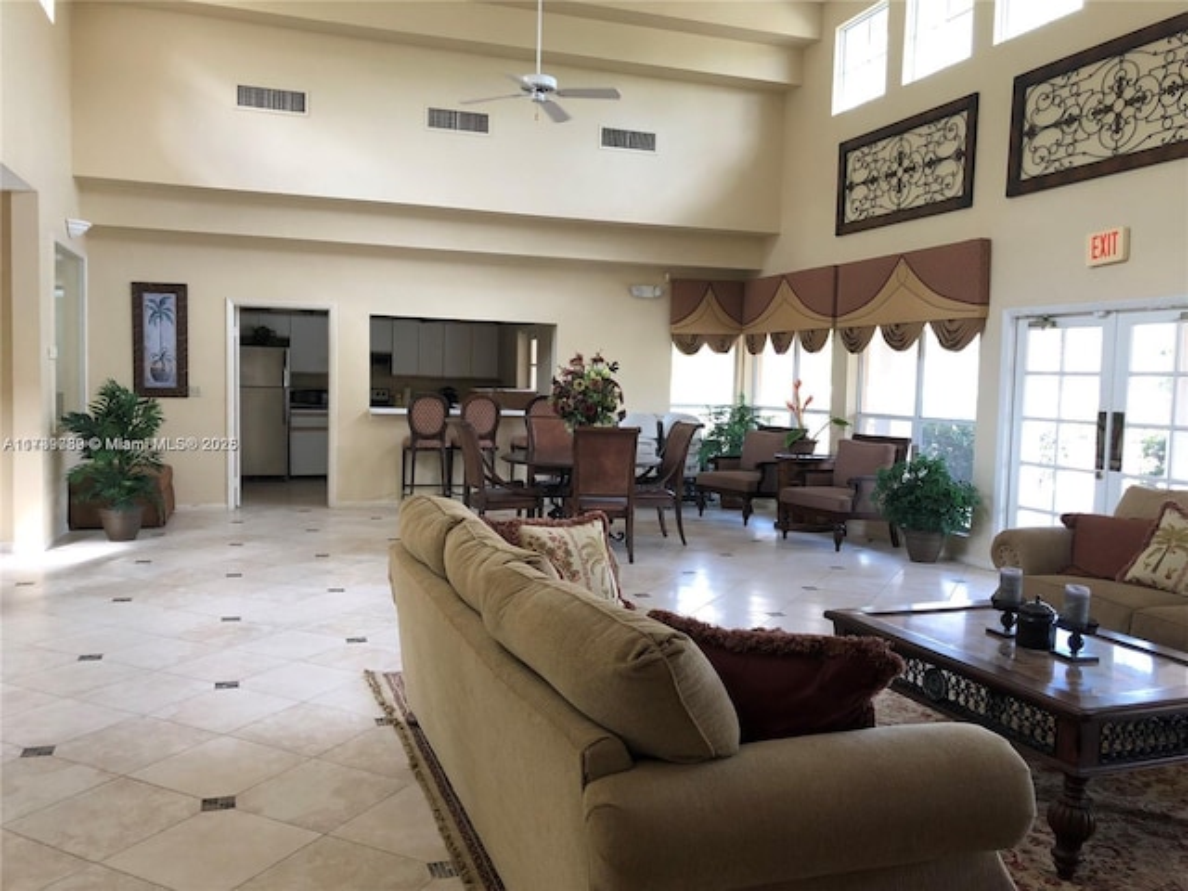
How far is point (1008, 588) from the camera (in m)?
3.393
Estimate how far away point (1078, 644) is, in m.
3.080
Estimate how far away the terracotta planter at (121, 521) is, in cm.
700.0
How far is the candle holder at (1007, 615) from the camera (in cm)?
337.7
